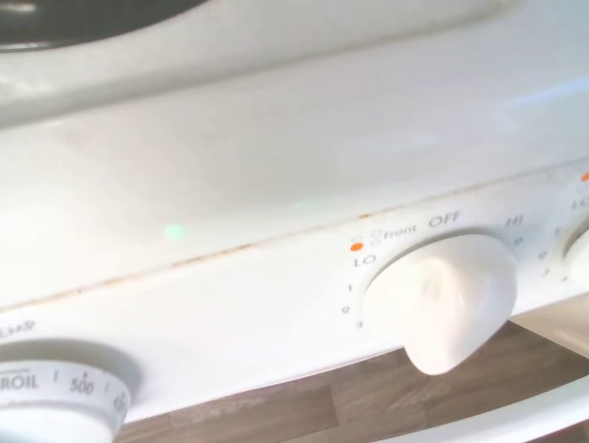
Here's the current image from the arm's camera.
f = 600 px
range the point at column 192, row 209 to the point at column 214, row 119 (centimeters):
2.2
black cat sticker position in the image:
Black cat sticker not visible.
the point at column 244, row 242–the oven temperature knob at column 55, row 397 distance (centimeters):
6.4
